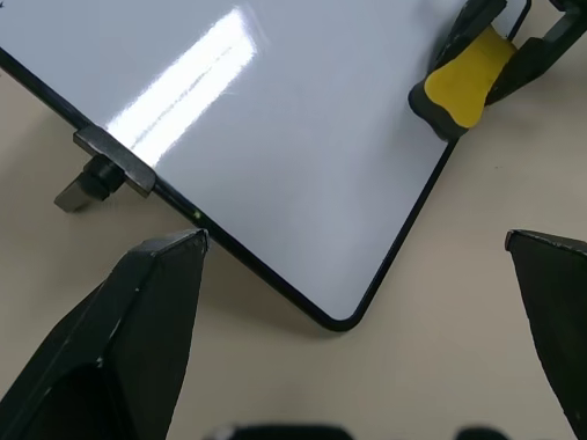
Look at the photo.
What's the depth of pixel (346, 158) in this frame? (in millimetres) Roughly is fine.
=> 184
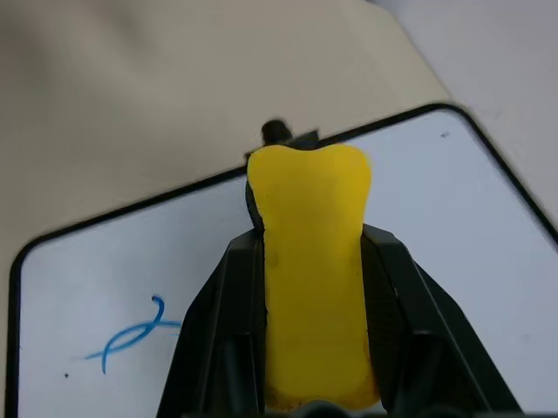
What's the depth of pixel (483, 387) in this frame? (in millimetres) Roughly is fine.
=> 56
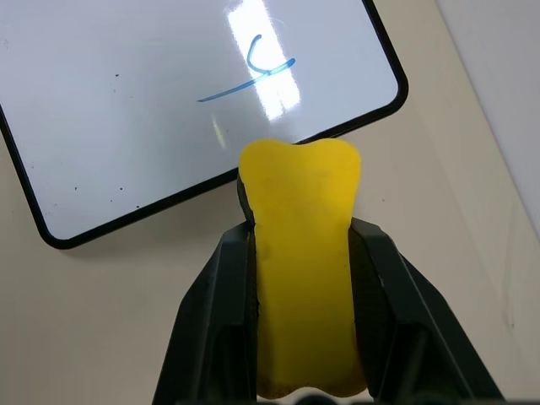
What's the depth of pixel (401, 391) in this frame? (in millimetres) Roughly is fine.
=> 68
